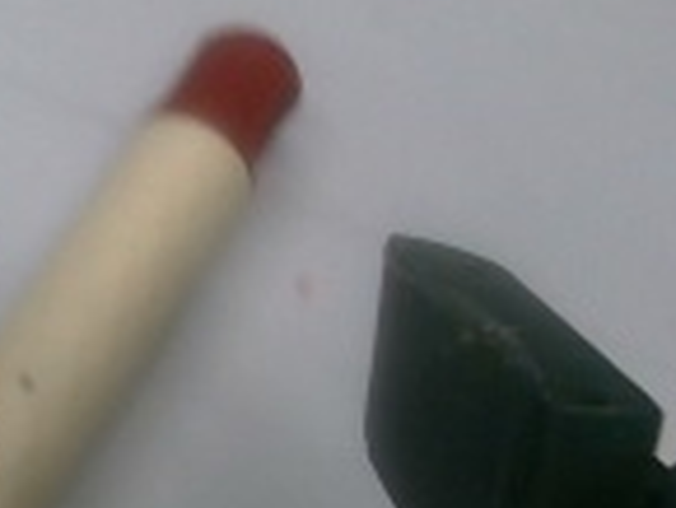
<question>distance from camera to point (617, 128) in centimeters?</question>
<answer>23.3 centimetres from the camera.</answer>
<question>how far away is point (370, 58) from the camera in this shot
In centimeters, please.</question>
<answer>It's 22.6 centimetres away.</answer>
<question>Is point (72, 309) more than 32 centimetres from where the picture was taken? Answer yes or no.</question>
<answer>No.</answer>
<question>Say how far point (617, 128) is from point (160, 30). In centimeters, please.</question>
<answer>That's roughly 9.8 centimetres.</answer>
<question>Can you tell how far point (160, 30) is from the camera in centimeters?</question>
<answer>Looks like 21.6 centimetres.</answer>
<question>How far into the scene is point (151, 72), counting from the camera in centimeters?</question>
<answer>20.8 centimetres.</answer>
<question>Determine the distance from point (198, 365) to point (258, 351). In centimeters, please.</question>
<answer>Just about 1.1 centimetres.</answer>
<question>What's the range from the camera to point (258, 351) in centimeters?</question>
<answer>Around 17.7 centimetres.</answer>
